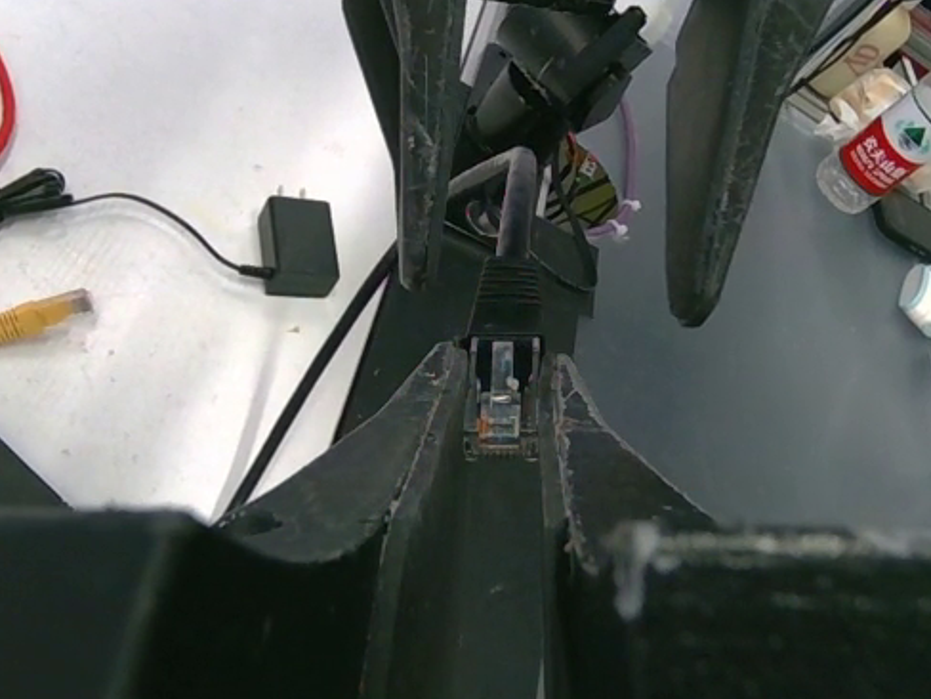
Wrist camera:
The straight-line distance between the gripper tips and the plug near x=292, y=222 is 0.320 m.
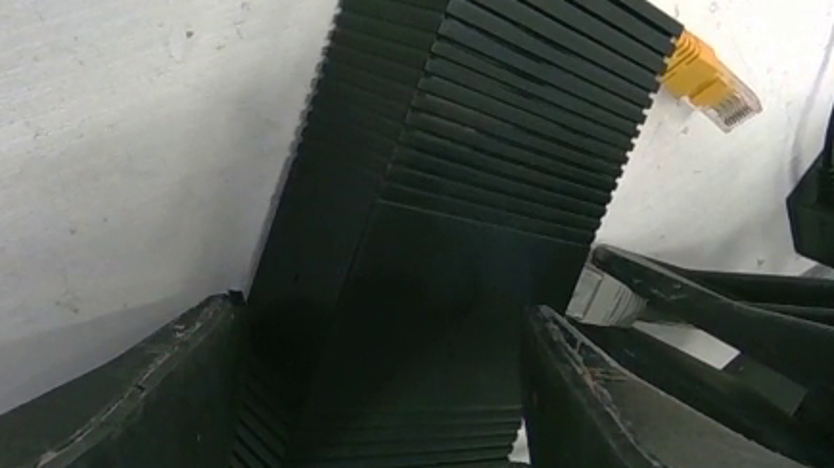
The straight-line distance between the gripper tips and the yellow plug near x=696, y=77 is 0.110 m.
